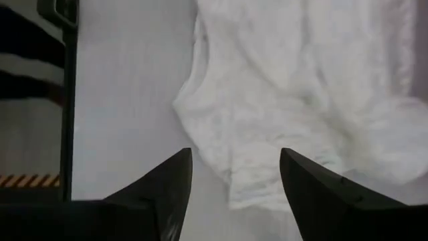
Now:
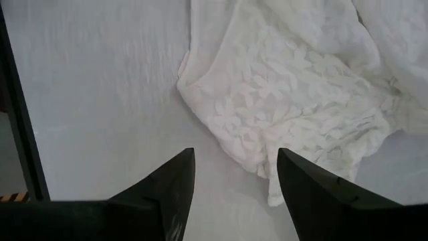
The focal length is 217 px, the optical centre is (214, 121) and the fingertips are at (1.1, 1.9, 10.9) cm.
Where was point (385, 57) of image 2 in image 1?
[335, 104]
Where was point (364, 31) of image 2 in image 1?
[318, 82]
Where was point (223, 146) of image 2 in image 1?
[200, 153]
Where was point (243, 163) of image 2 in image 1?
[213, 168]
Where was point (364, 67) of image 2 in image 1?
[320, 110]
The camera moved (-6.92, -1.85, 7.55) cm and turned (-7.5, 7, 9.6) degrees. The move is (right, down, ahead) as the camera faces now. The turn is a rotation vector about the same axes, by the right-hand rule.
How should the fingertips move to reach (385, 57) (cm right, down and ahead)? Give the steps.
Match in image 1: (335, 104)
Lens distortion: small
Without the rotation = (335, 104) rotated by (7.5, -7, -9.6) degrees = (298, 60)
Disparity in x = 298 - 385 = -87 px
Pixels from centre = 298 - 214 = 84 px
Depth = (focal length · move right - pixels from centre · move ahead) / disparity = (217 · (-6.92) - 84 · 7.55) / (-87) = (-1501.64 - 634.2) / (-87) = -2135.84 / (-87) = 24.5 cm
Right of the camera ≈ 19.5 cm
Down from the camera ≈ -7.3 cm
From the fingertips = (right, down, depth) - fingertips = (19.5, -7.3, 24.5) - (1.1, 1.9, 10.9) = (18.4, -9.2, 13.6) cm
Between the fingers? no
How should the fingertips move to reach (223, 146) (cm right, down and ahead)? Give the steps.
Match in image 1: (200, 153)
Lens distortion: small
Without the rotation = (200, 153) rotated by (7.5, -7, -9.6) degrees = (177, 129)
Disparity in x = 177 - 223 = -46 px
Pixels from centre = 177 - 214 = -37 px
Depth = (focal length · move right - pixels from centre · move ahead) / disparity = (217 · (-6.92) - (-37) · 7.55) / (-46) = (-1501.64 - (-279.35)) / (-46) = -1222.29 / (-46) = 26.6 cm
Right of the camera = (x - centre x) · depth / focal length = (223 - 214) · 26.6 / 217 = 1.1 cm
Down from the camera = (y - centre y) · depth / focal length = (146 - 121) · 26.6 / 217 = 3.1 cm
From the fingertips = (right, down, depth) - fingertips = (1.1, 3.1, 26.6) - (1.1, 1.9, 10.9) = (0.0, 1.2, 15.7) cm
Between the fingers? no
